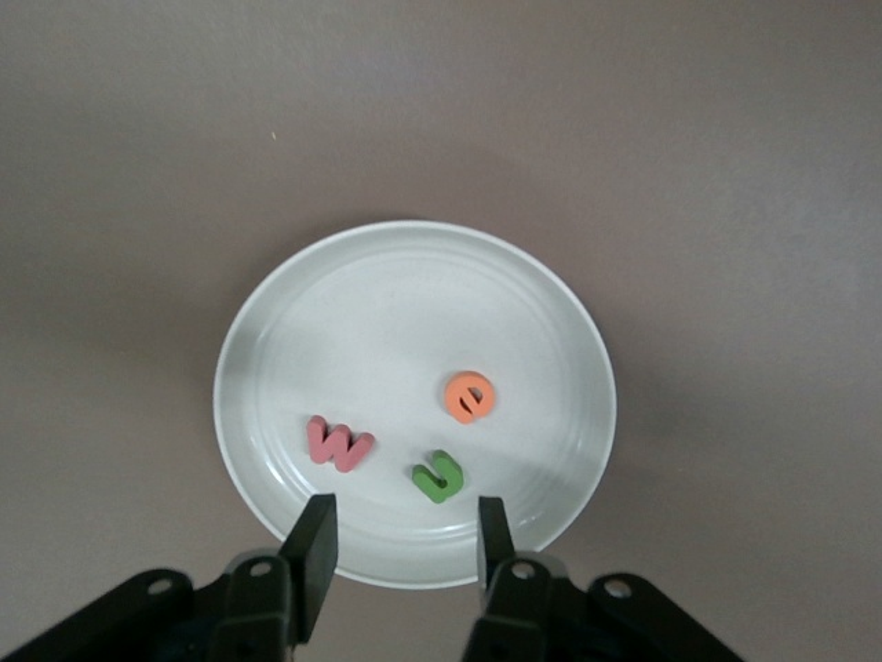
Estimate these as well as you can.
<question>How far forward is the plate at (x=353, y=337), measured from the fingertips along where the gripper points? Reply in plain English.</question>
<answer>Moving straight along its axis, the tool tip reaches the level of the plate after 116 mm.</answer>
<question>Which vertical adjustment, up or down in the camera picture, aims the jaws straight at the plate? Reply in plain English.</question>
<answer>From the wrist cam's viewpoint, getting the tool on the plate means going up.</answer>
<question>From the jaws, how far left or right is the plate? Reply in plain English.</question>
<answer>To be in line with the plate, the fingertips should slide 35 mm left.</answer>
